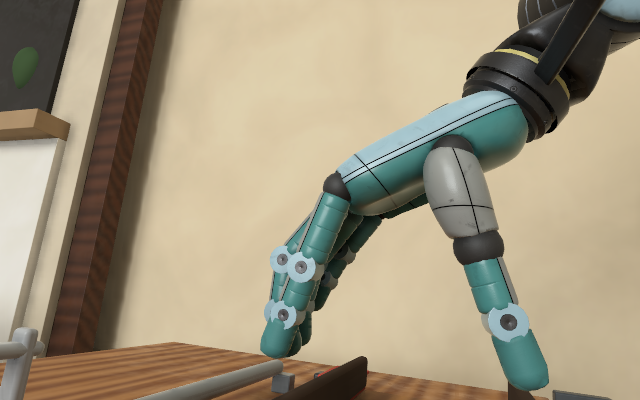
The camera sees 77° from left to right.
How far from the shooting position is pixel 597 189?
93.7cm

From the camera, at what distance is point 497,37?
110.2 cm

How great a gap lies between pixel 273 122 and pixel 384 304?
0.641 m

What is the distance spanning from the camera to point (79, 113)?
1284 mm

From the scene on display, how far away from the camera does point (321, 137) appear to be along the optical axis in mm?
1201

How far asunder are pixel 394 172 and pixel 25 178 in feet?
4.552

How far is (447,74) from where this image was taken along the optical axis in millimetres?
1123

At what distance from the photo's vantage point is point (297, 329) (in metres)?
0.267

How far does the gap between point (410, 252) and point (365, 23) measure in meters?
0.716

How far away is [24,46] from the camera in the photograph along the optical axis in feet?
4.694

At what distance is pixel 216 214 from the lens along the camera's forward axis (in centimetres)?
125.4

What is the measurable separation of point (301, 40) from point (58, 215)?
0.918m

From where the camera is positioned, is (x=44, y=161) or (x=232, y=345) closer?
(x=232, y=345)

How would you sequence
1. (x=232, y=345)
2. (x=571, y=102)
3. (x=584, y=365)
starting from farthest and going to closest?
(x=232, y=345) > (x=584, y=365) > (x=571, y=102)

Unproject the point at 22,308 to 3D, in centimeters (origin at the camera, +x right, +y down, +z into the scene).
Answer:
(-84.3, 30.7, 114.8)

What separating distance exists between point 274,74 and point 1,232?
0.962 meters

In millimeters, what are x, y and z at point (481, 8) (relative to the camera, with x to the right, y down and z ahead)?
(453, -538, 1138)

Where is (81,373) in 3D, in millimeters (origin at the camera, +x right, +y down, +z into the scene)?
(-303, 221, 516)

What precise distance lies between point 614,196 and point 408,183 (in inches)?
35.99

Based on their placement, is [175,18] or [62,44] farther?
[175,18]

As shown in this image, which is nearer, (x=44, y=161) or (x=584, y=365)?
(x=584, y=365)

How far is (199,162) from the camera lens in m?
1.323

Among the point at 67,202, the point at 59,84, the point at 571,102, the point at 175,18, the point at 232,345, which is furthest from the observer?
the point at 175,18
